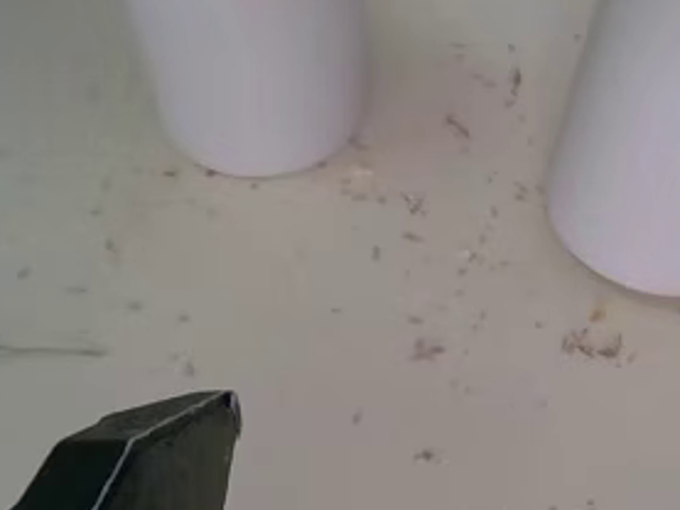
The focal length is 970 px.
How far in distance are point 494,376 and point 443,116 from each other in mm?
118

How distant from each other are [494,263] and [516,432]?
66 mm

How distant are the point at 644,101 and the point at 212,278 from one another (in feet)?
0.495

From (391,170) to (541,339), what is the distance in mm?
89

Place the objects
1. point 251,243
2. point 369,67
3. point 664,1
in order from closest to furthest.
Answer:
point 664,1 < point 251,243 < point 369,67

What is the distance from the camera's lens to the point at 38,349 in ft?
1.031

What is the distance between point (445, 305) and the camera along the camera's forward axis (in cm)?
32.2

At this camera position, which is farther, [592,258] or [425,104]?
[425,104]

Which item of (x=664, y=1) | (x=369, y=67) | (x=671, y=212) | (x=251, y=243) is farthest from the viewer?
(x=369, y=67)

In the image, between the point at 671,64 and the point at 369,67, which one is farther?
the point at 369,67

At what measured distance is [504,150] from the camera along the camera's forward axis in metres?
0.365

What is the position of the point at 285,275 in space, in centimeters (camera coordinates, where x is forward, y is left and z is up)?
(33.1, 1.7, -0.7)

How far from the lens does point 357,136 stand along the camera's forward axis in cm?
37.1

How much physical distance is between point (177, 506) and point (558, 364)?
0.235 metres

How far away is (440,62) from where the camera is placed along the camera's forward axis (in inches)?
15.57

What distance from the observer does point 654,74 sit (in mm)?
259

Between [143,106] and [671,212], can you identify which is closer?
[671,212]

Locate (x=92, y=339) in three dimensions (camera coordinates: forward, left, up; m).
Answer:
(0.317, 0.077, -0.027)

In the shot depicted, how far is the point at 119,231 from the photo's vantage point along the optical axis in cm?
34.4

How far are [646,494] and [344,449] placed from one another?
3.58 inches

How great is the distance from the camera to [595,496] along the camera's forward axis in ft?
0.908

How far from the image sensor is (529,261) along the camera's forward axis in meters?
0.332

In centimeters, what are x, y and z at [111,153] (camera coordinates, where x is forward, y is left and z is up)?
(36.8, 8.1, 3.6)
